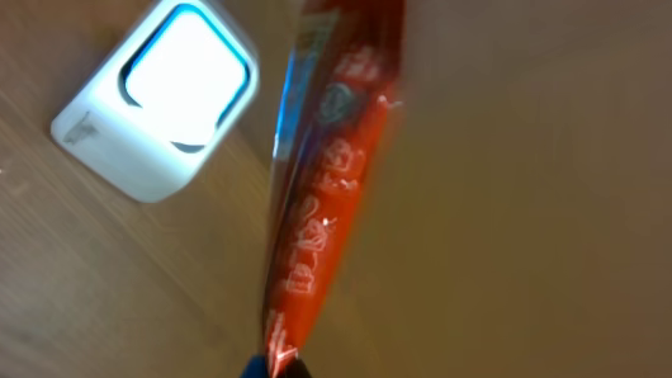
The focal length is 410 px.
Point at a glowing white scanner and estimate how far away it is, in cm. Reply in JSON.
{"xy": [148, 118], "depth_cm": 26.5}
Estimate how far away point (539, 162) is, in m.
0.305
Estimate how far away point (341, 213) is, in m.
0.083
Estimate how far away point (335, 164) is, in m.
0.084
